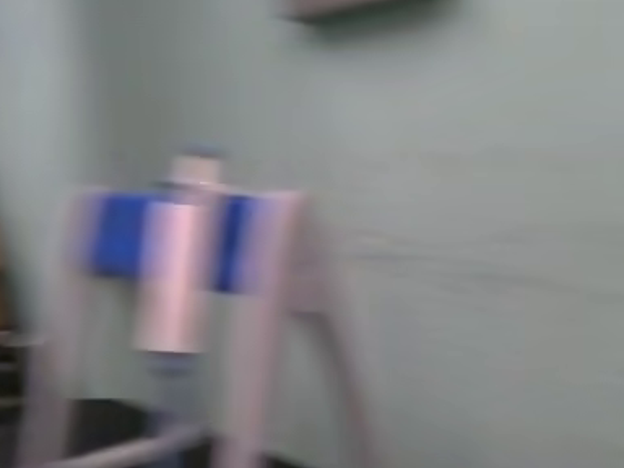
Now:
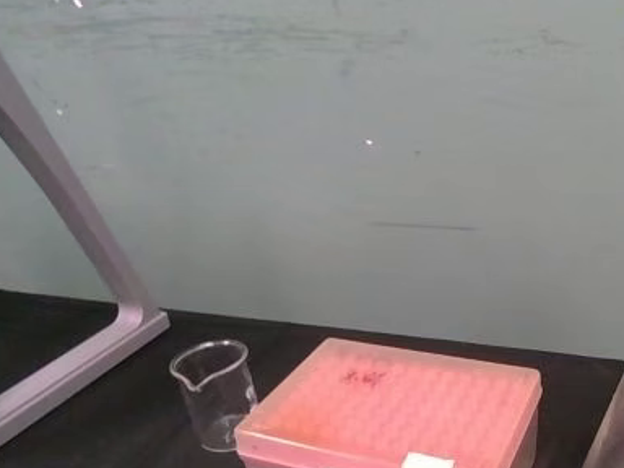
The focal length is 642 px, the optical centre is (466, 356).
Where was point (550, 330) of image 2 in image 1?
out of view
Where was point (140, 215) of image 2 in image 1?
[383, 402]
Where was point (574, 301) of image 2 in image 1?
out of view
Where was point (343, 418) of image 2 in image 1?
out of view
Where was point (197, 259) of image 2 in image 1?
[419, 446]
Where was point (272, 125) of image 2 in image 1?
[507, 351]
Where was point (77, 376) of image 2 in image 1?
out of view
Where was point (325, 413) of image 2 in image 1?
out of view
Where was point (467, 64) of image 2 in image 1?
out of view
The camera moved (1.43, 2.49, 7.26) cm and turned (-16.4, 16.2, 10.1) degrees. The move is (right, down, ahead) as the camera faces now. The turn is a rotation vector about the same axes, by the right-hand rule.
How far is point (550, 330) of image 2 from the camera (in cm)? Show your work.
Match in image 1: out of view, so can't triangulate
Estimated depth: about 70.3 cm
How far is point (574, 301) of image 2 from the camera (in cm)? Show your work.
Match in image 1: out of view, so can't triangulate
Estimated depth: about 67.4 cm
